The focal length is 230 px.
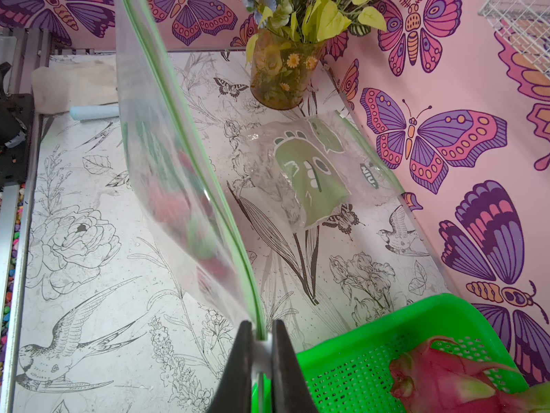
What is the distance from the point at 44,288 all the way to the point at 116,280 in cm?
9.8

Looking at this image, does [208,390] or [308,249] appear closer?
[208,390]

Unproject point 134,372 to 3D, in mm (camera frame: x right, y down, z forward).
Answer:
(-196, 215, 314)

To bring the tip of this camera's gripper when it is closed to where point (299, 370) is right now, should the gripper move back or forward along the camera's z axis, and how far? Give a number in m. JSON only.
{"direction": "back", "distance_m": 0.026}

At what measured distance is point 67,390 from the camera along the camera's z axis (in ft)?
0.953

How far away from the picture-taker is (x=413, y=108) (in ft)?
1.717

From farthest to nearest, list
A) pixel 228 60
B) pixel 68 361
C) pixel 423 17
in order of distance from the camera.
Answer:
pixel 228 60
pixel 423 17
pixel 68 361

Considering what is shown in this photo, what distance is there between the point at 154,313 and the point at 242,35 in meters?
0.750

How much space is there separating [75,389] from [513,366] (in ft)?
1.934

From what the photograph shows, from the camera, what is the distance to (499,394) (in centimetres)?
30.8

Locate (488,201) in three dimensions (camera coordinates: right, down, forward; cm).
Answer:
(37.7, -0.9, 43.5)

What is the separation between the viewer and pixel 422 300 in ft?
1.173

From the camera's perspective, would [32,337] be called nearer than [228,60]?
Yes

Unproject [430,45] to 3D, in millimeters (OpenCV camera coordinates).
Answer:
(303, -294, 469)

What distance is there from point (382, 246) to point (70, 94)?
725 millimetres

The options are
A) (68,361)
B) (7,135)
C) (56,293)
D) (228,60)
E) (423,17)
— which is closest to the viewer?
(68,361)

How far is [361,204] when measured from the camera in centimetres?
52.6

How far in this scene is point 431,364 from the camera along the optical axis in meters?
0.331

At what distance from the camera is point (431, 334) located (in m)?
0.408

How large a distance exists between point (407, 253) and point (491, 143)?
0.229m

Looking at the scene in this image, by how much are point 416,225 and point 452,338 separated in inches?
8.97

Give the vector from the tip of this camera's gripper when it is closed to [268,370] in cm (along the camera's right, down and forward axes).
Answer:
(0.3, 0.6, -1.2)

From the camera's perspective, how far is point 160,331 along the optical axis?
34.0cm

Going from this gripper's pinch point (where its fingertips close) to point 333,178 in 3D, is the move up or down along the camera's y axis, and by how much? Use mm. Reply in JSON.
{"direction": "up", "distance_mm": 98}

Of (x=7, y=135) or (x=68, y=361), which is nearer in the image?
(x=68, y=361)

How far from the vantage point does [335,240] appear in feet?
1.557

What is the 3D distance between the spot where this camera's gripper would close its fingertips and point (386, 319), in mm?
301
